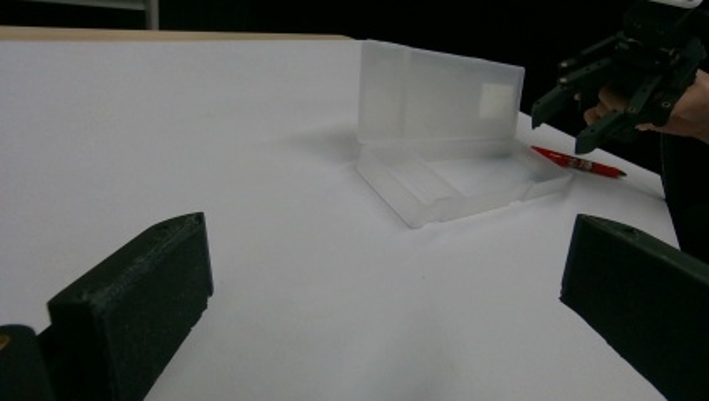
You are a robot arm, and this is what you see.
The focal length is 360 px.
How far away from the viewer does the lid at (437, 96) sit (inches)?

12.4 inches

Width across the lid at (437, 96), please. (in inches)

2.8 inches

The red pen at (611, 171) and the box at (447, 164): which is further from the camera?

the red pen

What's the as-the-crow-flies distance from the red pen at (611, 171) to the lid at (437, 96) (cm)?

27.4 centimeters

